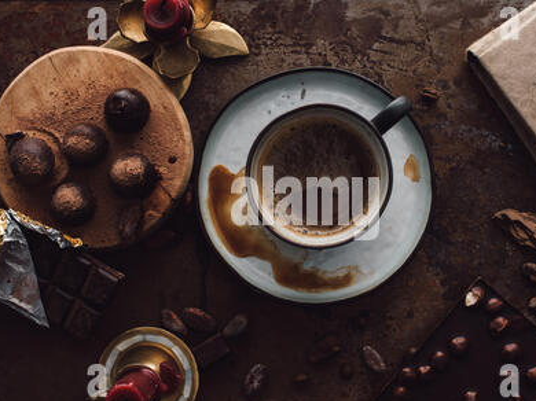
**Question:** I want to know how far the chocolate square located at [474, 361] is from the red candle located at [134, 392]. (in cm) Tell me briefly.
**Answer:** Straight-line distance, the chocolate square located at [474, 361] to the red candle located at [134, 392]: 22.7cm.

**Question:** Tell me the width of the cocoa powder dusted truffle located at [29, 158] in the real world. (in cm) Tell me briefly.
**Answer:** The cocoa powder dusted truffle located at [29, 158] measures 2.8cm across.

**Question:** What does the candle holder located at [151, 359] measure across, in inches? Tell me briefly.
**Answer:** The physical width of the candle holder located at [151, 359] comes out to 2.5in.

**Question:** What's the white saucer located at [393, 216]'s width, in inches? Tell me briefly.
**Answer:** Width-wise, the white saucer located at [393, 216] comes in at 5.9in.

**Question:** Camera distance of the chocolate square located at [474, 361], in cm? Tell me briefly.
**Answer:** The estimated depth of the chocolate square located at [474, 361] from the camera is 44.5cm.

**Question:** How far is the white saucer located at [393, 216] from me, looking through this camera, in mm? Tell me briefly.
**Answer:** From the lens, the white saucer located at [393, 216] is about 416mm away.

